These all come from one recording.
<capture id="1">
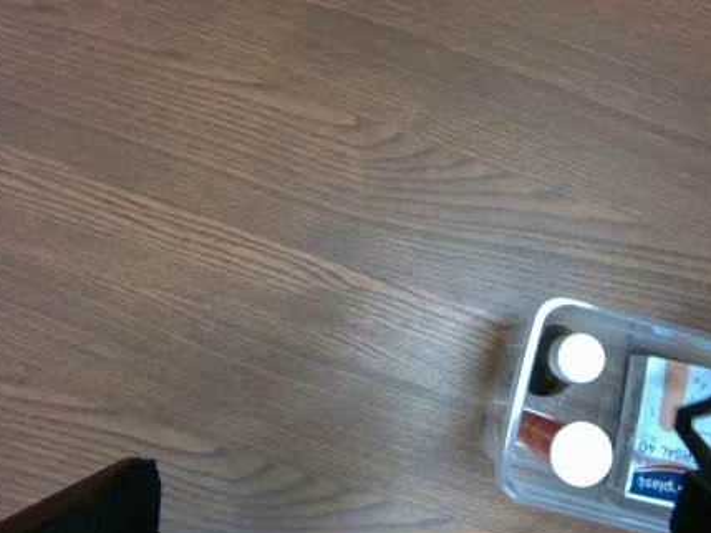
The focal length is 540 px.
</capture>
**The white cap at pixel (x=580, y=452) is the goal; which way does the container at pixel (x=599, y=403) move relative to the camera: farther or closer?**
Closer

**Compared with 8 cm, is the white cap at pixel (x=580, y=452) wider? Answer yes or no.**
No

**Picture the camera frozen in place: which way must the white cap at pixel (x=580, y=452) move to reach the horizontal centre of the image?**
Left

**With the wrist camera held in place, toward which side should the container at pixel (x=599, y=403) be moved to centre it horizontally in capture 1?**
Left

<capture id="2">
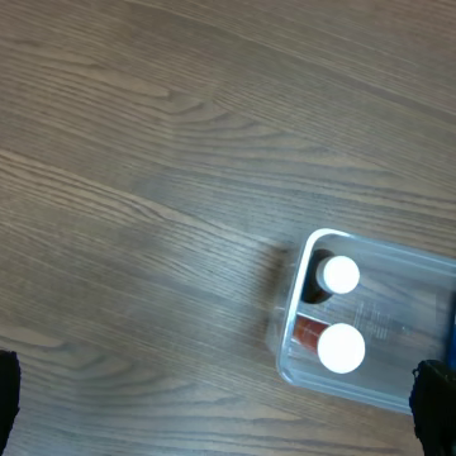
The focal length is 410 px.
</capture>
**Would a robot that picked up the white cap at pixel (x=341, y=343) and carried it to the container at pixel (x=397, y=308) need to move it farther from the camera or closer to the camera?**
Farther

